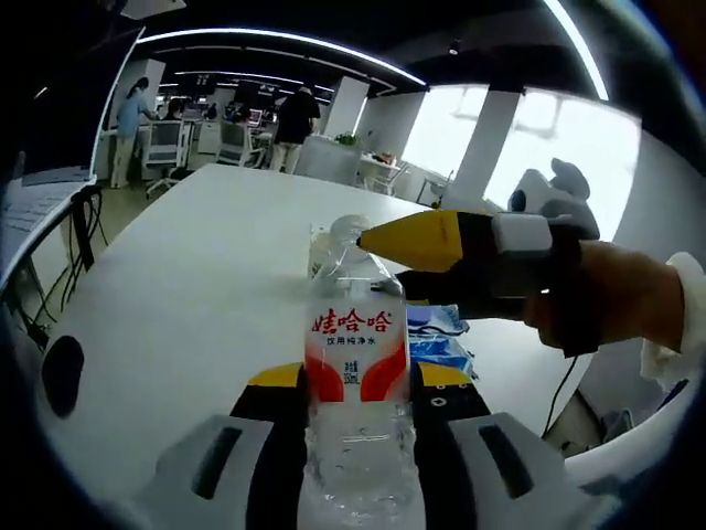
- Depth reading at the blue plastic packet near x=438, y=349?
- From the viewpoint of this photo, the blue plastic packet near x=438, y=349 is 0.282 m away.
